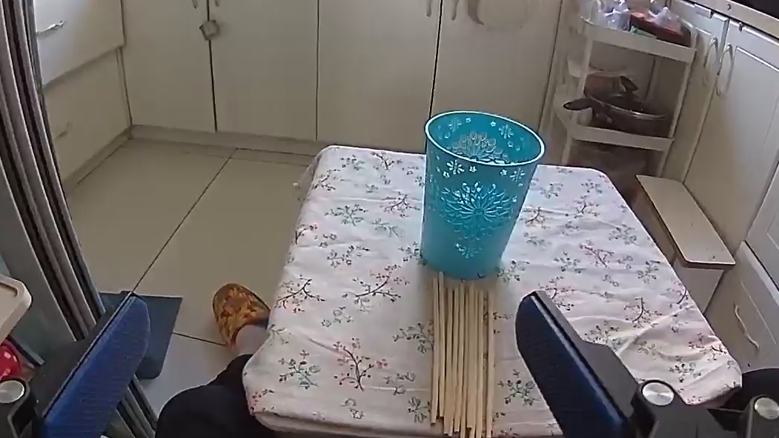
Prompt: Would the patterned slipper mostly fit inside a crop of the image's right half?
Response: no

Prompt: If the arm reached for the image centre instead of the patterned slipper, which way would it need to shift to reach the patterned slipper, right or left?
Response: left

